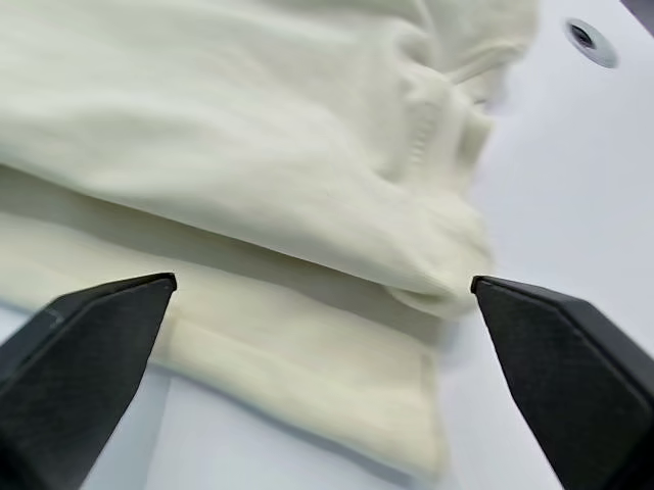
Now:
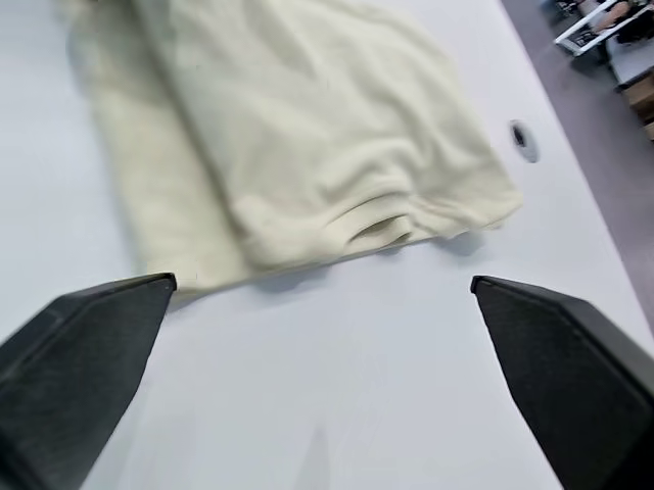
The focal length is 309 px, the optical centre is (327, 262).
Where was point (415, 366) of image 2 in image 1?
[476, 391]
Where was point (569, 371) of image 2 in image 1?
on the gripper
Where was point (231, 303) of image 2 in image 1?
hidden
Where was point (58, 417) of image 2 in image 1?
on the gripper
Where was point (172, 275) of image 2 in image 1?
on the gripper
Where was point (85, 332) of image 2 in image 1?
on the gripper
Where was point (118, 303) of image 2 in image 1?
on the gripper
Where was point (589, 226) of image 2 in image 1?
out of view
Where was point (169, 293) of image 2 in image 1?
on the gripper
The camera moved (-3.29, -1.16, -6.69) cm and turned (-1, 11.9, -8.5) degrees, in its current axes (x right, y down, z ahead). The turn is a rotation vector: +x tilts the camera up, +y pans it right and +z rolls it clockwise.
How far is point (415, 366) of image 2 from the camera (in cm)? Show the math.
In image 1: (476, 391)
Lens distortion: small
Corrected for the turn = (476, 391) rotated by (1, -11.9, 8.5) degrees = (384, 391)
Shift in x = 384 - 415 = -31 px
Pixels from centre = 384 - 327 = 57 px
Depth = (focal length * move right - pixels from centre * move ahead) / shift = (309 * (-3.29) - 57 * (-6.69)) / (-31) = (-1016.61 - (-381.33)) / (-31) = -635.28 / (-31) = 20.5 cm
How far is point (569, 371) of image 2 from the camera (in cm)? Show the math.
In image 1: it moves with the camera, so can't triangulate
Depth by eye: about 6.0 cm
